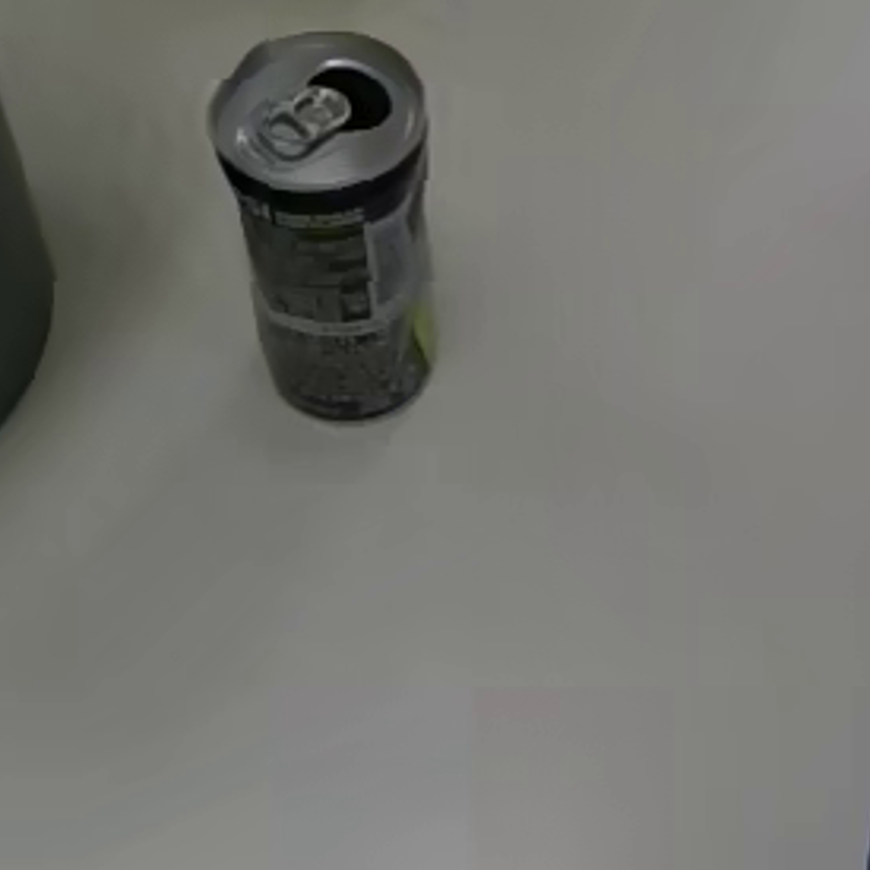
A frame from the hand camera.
How much jaw opening does the can @ column 327, row 172 require in inches?
Close to 1.8 inches.
Need to know how long the can @ column 327, row 172 is before moving on. Use inches.
Best guess, 4.4 inches.
